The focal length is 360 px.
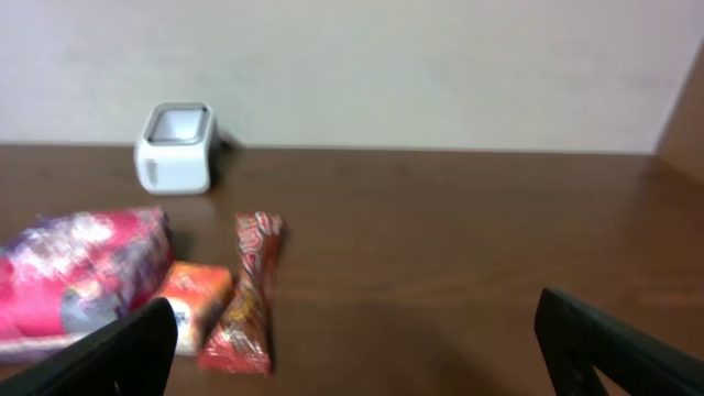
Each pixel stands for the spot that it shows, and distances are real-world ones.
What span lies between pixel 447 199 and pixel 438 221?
0.055 meters

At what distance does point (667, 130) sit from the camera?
0.584 meters

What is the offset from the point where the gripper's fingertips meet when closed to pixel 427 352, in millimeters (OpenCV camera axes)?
(60, 84, 175)

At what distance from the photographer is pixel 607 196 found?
483mm

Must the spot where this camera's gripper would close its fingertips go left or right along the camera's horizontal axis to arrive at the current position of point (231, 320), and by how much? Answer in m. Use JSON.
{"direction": "left", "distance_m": 0.087}

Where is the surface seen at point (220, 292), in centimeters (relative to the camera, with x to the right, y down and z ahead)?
(-10.5, 7.8, 29.2)

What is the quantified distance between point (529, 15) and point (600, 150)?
26.8cm

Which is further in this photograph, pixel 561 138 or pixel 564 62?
pixel 561 138

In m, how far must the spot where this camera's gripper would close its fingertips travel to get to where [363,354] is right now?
0.193

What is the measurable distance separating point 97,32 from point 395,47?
1.417 ft

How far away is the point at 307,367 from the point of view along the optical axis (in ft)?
0.847

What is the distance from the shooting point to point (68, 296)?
0.243 metres

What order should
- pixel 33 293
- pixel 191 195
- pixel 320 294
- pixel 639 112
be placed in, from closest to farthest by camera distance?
pixel 33 293, pixel 320 294, pixel 191 195, pixel 639 112

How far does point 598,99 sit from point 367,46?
0.380 m

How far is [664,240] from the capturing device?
398 mm

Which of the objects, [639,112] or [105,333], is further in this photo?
[639,112]

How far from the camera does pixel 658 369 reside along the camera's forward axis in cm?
5.9

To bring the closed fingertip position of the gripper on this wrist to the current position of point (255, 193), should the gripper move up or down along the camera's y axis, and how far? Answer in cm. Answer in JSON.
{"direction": "up", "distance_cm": 3.9}

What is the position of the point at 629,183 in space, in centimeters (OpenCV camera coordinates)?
(41.1, -2.0, 51.7)

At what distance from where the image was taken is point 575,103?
56.8cm

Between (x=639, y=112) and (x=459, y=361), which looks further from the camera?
(x=639, y=112)

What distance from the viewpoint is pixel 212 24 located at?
505 millimetres

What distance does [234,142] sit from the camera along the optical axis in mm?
595

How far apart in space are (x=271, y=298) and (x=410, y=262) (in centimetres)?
14.0

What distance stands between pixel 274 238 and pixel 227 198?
0.422ft

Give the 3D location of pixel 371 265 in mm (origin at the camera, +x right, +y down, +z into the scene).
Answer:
(22, 68, 353)

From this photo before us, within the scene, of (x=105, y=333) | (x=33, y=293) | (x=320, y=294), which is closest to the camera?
(x=105, y=333)
